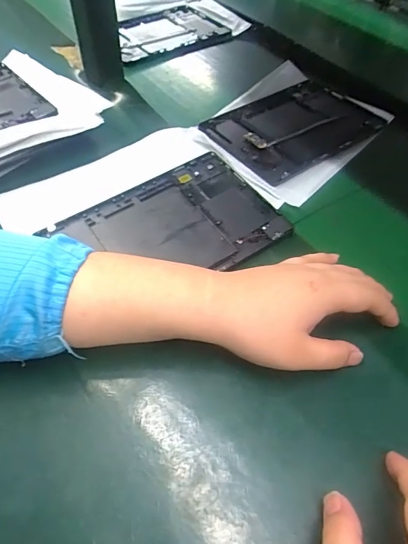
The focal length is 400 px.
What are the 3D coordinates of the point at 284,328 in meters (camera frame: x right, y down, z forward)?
(0.061, 0.042, 0.299)

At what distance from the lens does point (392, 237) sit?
1.513ft

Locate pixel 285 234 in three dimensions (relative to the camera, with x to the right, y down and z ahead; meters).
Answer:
(0.086, -0.039, 0.418)

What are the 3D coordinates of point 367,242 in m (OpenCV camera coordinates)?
(0.191, -0.035, 0.461)

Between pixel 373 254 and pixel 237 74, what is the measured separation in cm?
40.0

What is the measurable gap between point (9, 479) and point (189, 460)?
13.1 centimetres

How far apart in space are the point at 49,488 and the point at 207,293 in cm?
18.0

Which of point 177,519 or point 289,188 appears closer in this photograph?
point 177,519

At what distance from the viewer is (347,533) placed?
23.9 centimetres

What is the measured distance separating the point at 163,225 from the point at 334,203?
8.28 inches

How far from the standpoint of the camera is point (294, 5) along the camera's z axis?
3.145ft

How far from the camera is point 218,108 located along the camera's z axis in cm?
58.1

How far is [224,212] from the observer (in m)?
0.439

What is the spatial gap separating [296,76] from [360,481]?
596 millimetres

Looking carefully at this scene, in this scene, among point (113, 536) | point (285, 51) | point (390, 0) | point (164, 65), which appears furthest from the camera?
point (390, 0)

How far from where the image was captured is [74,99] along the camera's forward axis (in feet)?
1.669

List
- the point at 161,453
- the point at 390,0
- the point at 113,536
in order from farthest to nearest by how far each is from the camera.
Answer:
the point at 390,0, the point at 161,453, the point at 113,536

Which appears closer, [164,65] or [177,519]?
[177,519]

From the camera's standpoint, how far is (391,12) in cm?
88.1

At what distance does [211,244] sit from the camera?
0.417 m

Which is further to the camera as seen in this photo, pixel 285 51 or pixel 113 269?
pixel 285 51

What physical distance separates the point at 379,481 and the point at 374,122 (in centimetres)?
50.5

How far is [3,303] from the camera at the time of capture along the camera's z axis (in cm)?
29.2
